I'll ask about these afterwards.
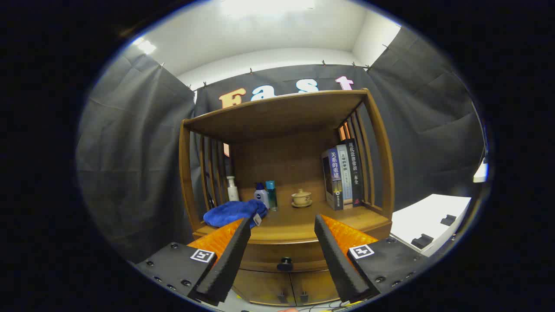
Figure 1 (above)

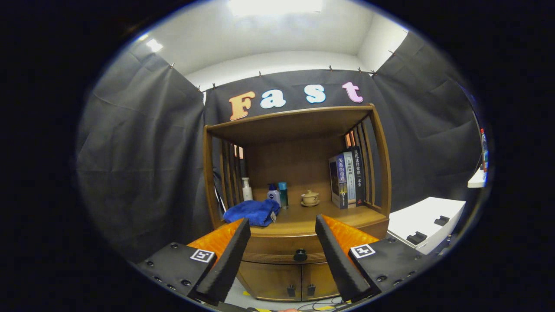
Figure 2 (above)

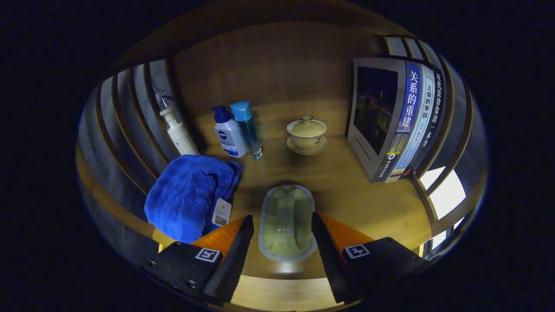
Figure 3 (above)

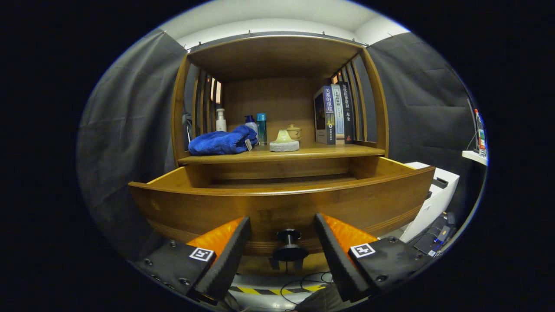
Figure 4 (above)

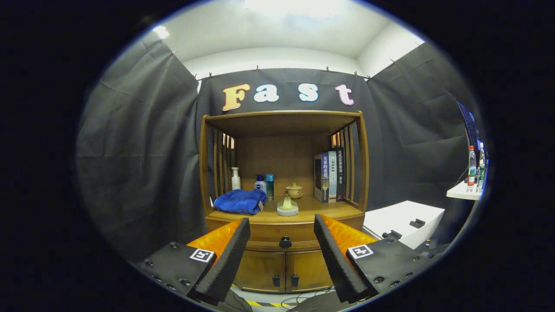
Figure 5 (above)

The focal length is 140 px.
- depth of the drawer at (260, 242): 41.2 centimeters
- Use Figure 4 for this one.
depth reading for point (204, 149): 34.1 centimeters
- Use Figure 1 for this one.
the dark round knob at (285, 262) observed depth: 26.4 centimeters
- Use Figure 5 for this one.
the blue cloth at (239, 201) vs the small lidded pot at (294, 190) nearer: the blue cloth
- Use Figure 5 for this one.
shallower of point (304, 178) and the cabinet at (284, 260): the cabinet at (284, 260)
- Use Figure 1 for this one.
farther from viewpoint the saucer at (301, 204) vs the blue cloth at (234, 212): the saucer
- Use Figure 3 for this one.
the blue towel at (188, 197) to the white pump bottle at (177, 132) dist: 19.4 centimeters
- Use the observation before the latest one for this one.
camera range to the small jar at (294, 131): 56.0 centimeters
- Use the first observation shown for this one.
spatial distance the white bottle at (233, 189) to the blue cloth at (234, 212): 19.7 centimeters
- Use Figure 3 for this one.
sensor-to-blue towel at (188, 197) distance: 16.3 centimeters
